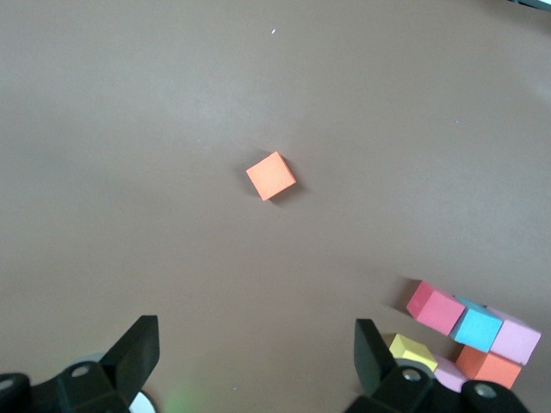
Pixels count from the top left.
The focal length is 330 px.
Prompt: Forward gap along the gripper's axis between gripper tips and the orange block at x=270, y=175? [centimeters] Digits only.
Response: 40.3

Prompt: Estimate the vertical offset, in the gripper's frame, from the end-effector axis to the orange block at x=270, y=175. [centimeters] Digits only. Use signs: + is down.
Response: -8.4

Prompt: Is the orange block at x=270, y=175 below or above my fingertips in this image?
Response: above

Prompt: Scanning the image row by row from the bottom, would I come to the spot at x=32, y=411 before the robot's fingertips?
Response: yes

